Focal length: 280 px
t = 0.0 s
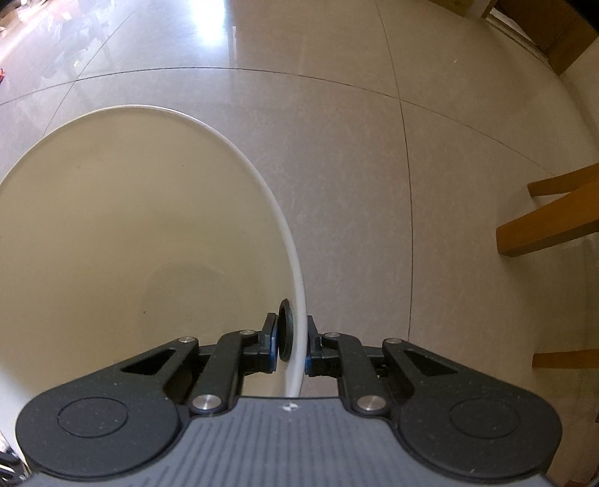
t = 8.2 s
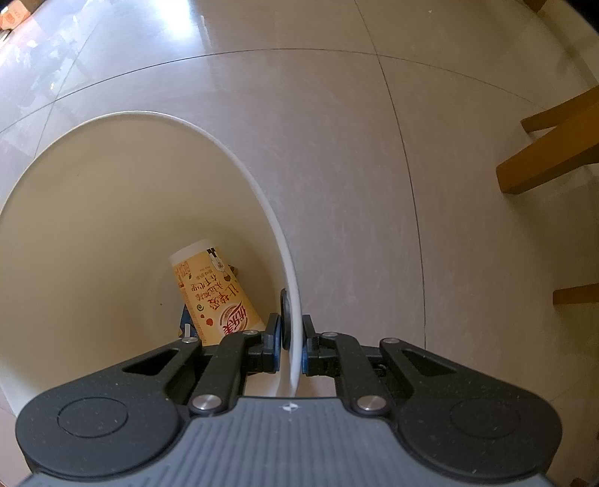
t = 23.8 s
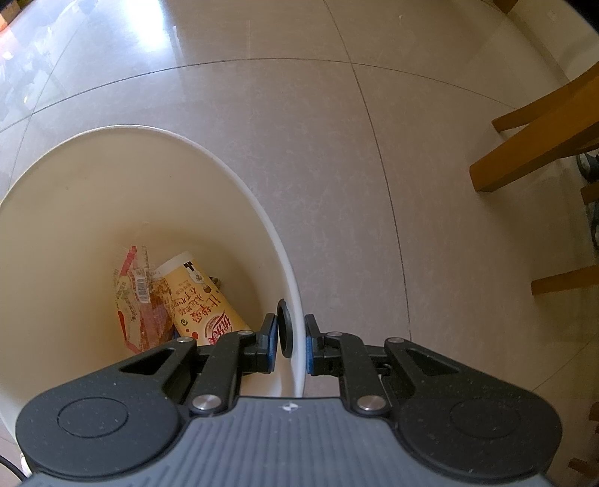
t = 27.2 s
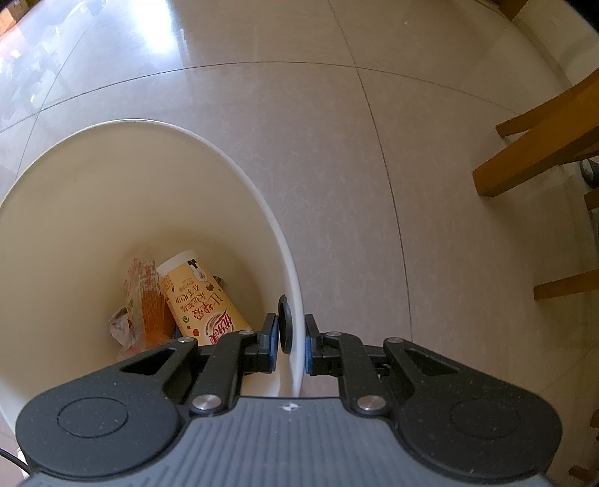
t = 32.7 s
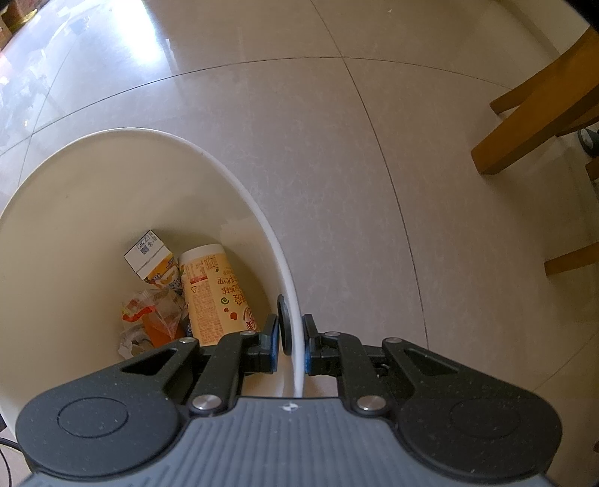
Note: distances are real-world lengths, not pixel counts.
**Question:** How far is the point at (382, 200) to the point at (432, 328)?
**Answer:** About 8.7 inches.

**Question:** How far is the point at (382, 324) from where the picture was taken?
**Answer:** About 14.6 inches.

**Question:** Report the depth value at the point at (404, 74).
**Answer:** About 19.7 inches.

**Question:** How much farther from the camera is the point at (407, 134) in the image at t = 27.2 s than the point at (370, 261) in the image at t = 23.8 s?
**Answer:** 2.7 inches.

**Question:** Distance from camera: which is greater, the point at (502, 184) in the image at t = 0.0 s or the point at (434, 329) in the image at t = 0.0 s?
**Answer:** The point at (502, 184) in the image at t = 0.0 s.

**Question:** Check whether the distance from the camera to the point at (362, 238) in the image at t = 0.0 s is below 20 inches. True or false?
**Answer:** True.

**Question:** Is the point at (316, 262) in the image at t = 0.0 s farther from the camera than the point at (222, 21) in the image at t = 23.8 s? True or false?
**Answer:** False.

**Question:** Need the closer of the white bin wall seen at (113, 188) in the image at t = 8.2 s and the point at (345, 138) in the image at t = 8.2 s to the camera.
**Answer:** The white bin wall seen at (113, 188) in the image at t = 8.2 s.

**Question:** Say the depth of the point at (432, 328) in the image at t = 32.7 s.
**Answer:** About 14.7 inches.

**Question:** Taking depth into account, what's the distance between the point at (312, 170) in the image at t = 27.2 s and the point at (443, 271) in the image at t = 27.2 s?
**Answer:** About 11.2 inches.

